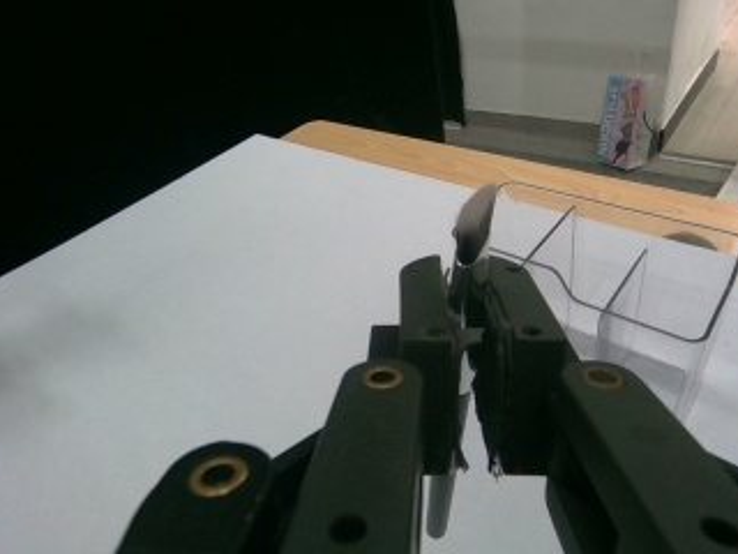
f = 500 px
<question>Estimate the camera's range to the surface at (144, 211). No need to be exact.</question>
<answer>23 inches</answer>
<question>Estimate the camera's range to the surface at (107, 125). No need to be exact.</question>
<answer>42 inches</answer>
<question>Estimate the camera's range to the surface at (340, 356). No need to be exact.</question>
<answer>14 inches</answer>
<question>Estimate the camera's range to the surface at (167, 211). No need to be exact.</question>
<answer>23 inches</answer>
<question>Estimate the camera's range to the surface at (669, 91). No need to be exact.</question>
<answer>60 inches</answer>
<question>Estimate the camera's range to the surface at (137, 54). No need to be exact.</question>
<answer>42 inches</answer>
